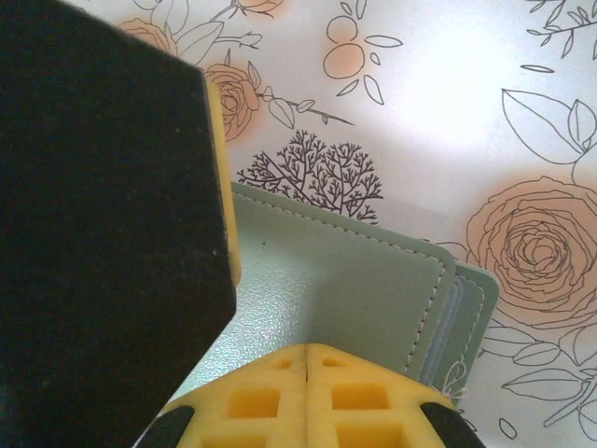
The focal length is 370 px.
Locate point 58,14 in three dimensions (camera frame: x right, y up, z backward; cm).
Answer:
(-2.2, 1.9, -3.2)

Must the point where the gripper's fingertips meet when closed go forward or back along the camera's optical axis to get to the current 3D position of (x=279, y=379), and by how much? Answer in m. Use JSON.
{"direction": "back", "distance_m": 0.021}

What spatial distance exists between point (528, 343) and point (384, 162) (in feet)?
0.201

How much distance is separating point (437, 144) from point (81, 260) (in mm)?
93

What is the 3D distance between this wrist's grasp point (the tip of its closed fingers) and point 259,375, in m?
0.022

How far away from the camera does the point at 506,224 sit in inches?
3.78

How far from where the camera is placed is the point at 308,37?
11.4cm

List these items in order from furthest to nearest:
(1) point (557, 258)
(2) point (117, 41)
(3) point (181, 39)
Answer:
(3) point (181, 39)
(1) point (557, 258)
(2) point (117, 41)

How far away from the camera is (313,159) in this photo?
0.112m

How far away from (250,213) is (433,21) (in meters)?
0.077

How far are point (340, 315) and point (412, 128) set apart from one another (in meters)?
0.057

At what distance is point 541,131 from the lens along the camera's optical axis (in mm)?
95

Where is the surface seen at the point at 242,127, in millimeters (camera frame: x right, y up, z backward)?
(-19, 32, -119)

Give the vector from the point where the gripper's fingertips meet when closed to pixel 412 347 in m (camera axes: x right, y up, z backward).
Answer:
(0.028, 0.003, -0.002)

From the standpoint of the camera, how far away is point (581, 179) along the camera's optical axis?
92 millimetres

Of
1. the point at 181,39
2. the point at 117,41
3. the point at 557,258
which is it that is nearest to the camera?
the point at 117,41

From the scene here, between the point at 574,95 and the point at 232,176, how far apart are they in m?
0.098

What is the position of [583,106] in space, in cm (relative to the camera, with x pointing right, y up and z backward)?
(7.2, 3.0, -9.2)

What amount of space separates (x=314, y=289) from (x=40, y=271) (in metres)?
0.075

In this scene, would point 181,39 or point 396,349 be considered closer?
point 396,349

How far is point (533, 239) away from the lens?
0.094 meters

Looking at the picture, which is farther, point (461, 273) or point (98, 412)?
point (461, 273)

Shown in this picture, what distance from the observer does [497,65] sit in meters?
0.098

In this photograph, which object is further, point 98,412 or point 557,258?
point 557,258

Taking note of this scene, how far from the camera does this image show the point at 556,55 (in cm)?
9.5

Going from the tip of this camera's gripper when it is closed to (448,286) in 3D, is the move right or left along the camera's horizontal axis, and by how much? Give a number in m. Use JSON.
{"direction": "right", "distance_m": 0.037}

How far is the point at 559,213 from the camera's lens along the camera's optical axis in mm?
93
